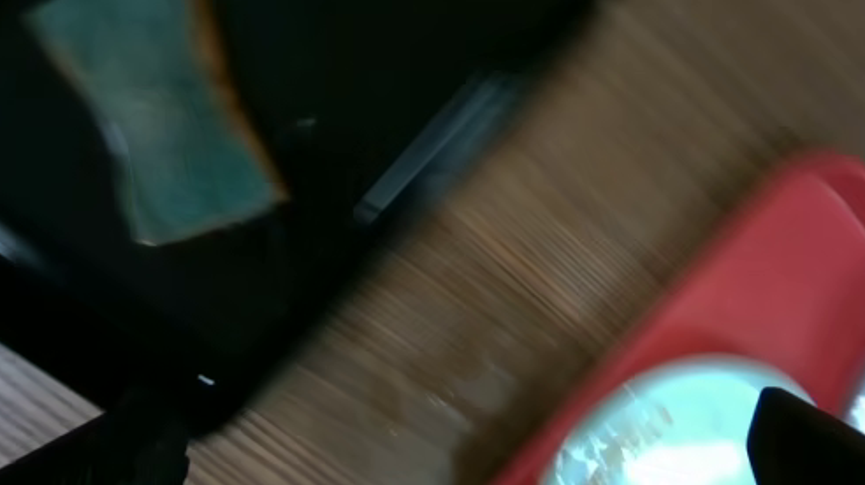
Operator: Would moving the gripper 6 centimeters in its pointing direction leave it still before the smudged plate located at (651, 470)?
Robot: Yes
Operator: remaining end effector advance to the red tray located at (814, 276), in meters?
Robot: ~0.197 meters
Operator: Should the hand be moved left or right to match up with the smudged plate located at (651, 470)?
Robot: Right
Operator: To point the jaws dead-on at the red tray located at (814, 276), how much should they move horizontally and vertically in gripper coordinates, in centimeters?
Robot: Right by 19.2 centimeters, then down by 9.4 centimeters
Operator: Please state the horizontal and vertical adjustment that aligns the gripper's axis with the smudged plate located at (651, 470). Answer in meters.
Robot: Right by 0.099 meters, then down by 0.181 meters
